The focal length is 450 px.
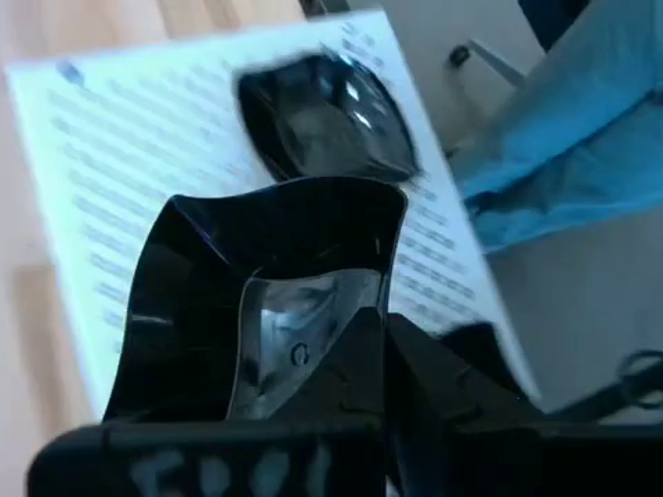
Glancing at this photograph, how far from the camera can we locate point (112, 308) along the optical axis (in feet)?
0.761

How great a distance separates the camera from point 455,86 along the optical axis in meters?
1.474

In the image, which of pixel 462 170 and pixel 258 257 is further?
pixel 462 170

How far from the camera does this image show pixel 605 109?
68.7 centimetres

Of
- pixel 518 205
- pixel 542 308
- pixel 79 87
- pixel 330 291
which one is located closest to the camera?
pixel 330 291

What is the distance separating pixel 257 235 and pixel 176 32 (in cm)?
38.0

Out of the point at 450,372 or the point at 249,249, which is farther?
the point at 249,249

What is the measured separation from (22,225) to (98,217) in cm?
18.9

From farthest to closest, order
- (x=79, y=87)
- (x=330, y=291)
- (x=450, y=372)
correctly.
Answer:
(x=79, y=87) > (x=330, y=291) > (x=450, y=372)

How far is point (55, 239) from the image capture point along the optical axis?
23.4 cm

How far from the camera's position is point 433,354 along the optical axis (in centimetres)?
8.0

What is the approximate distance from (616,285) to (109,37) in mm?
1590

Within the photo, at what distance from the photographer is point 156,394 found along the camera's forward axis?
13.5 cm

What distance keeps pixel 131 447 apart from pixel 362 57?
0.295 m

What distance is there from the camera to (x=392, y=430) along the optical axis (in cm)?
9.0

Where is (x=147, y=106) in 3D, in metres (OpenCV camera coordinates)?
(-0.105, -0.081, 0.258)

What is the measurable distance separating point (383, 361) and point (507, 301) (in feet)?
4.598

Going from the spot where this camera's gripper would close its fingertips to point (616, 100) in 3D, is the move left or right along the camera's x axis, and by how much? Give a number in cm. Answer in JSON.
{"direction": "right", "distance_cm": 41.9}

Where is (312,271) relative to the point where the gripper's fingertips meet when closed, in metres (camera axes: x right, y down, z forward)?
(-0.020, -0.013, 0.033)

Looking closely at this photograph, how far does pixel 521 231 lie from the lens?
3.493 feet

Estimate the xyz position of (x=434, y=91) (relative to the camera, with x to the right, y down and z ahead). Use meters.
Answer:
(0.337, -0.512, 1.453)

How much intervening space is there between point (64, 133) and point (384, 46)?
201mm

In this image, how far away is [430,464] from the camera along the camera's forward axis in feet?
0.222

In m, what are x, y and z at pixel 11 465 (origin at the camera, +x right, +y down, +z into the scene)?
(-0.239, 0.163, 0.338)

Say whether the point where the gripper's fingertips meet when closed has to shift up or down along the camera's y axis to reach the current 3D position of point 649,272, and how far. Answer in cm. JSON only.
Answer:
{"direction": "down", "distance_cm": 6.4}

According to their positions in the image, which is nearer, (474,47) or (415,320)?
(415,320)

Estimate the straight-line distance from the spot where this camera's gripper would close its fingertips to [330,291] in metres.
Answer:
0.033
